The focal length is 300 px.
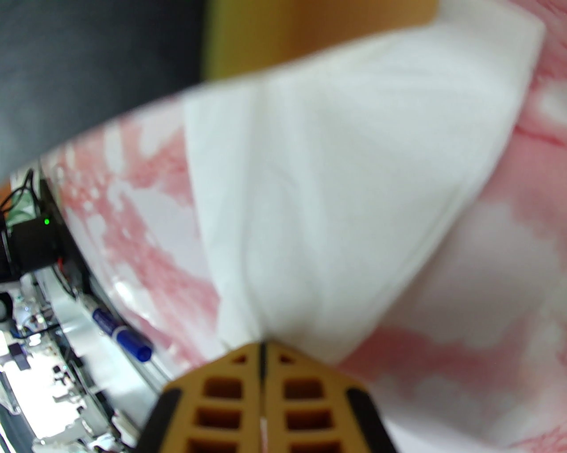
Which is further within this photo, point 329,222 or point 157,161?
point 157,161

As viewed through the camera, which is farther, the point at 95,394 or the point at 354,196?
the point at 95,394

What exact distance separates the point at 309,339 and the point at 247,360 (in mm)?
20

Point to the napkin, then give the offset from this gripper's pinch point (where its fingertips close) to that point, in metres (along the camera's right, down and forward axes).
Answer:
(336,199), offset (0.015, -0.053, -0.017)

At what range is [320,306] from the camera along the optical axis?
8.1 cm

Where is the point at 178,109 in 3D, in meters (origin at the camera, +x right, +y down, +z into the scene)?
(-0.033, -0.040, 0.105)

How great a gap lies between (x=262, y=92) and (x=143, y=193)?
8.2 centimetres

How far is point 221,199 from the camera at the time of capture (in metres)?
0.099

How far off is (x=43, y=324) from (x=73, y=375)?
87.6cm

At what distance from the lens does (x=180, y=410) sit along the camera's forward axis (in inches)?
2.03

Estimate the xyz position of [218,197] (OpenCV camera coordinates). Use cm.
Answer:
(-1.6, -0.6, 9.9)

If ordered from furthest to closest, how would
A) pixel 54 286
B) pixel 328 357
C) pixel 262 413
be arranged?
pixel 54 286 → pixel 328 357 → pixel 262 413

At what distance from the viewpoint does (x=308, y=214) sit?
0.078 metres

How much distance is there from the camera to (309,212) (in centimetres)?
7.8

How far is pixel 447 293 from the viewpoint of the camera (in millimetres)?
60

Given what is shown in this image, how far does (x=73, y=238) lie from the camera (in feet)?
0.818

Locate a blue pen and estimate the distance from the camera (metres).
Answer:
(122, 336), 0.183 metres

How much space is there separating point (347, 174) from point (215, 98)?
5.2 centimetres

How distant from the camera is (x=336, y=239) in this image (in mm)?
75
